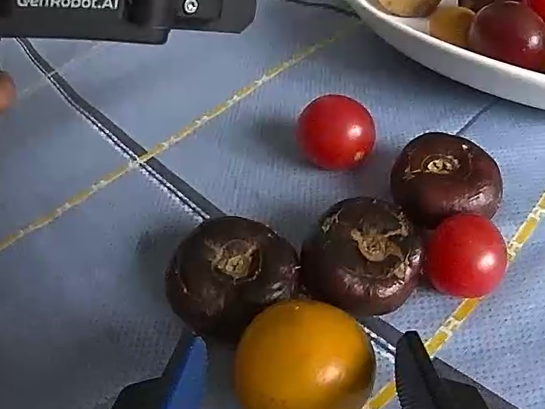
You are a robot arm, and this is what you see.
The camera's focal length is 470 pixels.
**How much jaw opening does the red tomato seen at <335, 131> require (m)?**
Roughly 0.032 m

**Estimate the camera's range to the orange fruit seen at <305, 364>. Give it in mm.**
Roughly 110 mm

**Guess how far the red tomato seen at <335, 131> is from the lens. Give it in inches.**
Roughly 7.2 in

